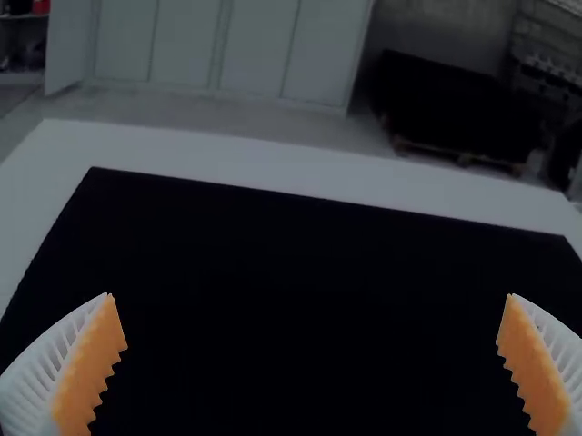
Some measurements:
Prompt: Depth reading at the spot at <285, 121>? No need to be exact. Tell me briefly.
Response: The depth is 3.3 m.

Prompt: farther from camera: the spot at <221, 148> than the spot at <391, 148>?
Response: No.

Prompt: I want to know how far the spot at <285, 121> is from the spot at <221, 148>. No need to be exact. Tell me briefly.
Response: They're about 2.3 m apart.

